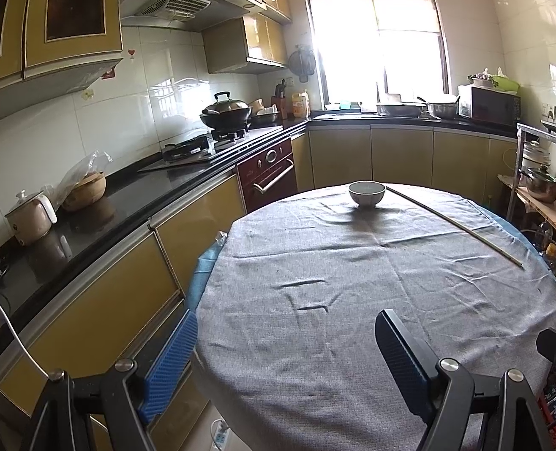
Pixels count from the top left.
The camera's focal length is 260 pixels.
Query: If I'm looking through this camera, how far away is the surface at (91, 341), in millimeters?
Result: Roughly 407 mm.
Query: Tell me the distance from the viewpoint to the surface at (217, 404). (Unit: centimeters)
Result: Roughly 33.0 cm.
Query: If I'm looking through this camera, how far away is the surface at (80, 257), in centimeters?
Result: Roughly 40.2 cm.
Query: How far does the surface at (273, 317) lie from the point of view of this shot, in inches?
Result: Roughly 16.8 in.
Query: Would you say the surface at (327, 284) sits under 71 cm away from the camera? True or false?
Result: True.
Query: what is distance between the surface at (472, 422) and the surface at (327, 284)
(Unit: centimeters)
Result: Roughly 35.9 cm.
